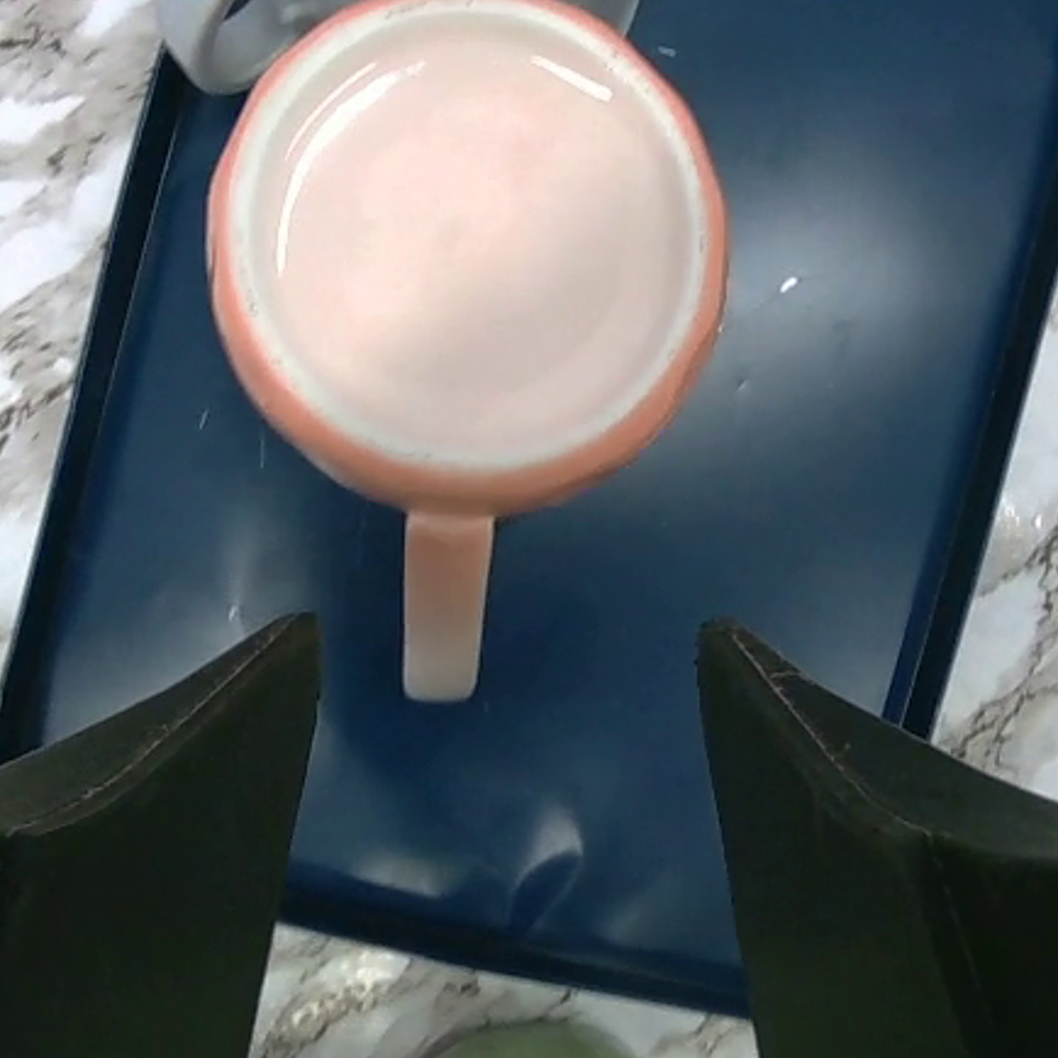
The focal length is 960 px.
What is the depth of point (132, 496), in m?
0.227
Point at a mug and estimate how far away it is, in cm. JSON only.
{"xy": [469, 225], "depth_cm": 14.2}
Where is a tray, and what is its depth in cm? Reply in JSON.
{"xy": [891, 81], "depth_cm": 23.4}
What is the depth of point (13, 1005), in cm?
6.6
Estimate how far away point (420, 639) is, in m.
0.176
